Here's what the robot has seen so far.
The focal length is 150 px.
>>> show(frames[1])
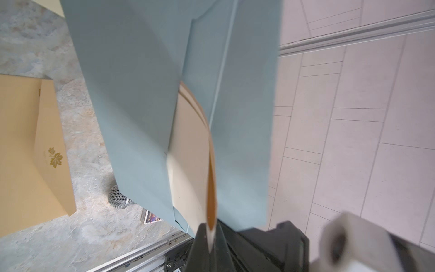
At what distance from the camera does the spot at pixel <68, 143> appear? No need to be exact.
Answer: ~263 mm
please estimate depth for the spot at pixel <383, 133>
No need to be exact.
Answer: ~450 mm
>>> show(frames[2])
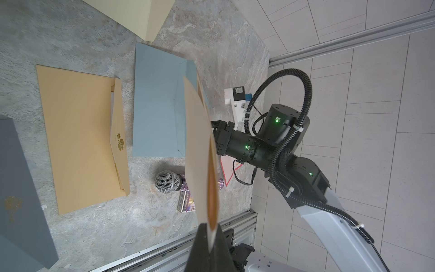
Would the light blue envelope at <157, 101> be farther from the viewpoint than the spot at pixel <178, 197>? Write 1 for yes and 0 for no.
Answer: 0
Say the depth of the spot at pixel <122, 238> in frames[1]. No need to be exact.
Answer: ~366 mm
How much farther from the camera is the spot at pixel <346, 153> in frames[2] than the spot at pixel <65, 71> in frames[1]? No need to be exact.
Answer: 312 mm
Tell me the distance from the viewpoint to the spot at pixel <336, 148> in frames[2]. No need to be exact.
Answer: ~577 mm
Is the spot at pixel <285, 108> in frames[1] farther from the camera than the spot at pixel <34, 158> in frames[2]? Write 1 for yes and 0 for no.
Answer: 1
